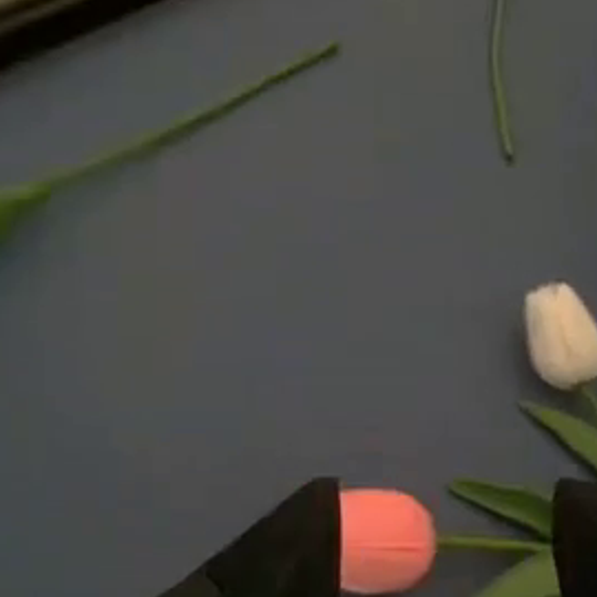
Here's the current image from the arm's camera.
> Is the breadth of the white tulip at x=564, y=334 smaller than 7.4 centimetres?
yes
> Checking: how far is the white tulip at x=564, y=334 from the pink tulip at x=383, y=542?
Going straight from the white tulip at x=564, y=334 to the pink tulip at x=383, y=542 covers 12.3 centimetres.
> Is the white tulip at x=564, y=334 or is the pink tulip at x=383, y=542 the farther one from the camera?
Of the white tulip at x=564, y=334 and the pink tulip at x=383, y=542, the one sitting further away is the white tulip.
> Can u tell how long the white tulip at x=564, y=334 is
Tip to tip, the white tulip at x=564, y=334 measures about 4.6 centimetres.
